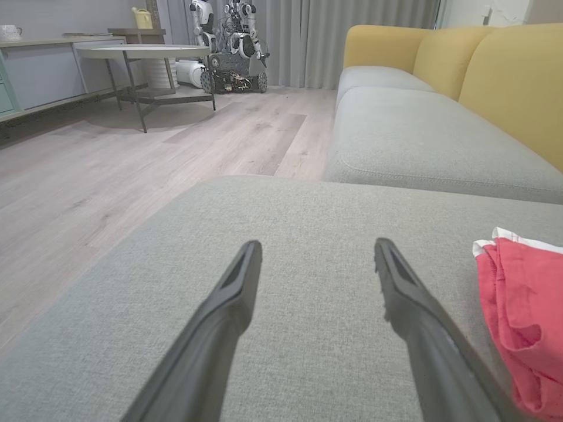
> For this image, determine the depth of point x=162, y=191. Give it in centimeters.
~124.1 centimeters.
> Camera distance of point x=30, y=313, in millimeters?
~723 millimeters.
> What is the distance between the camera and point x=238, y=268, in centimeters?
~9.3 centimeters.
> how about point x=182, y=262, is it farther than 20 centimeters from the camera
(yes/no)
Yes.
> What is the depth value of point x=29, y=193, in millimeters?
~1242 millimeters.
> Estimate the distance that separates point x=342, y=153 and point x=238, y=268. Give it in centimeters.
~63.7 centimeters.
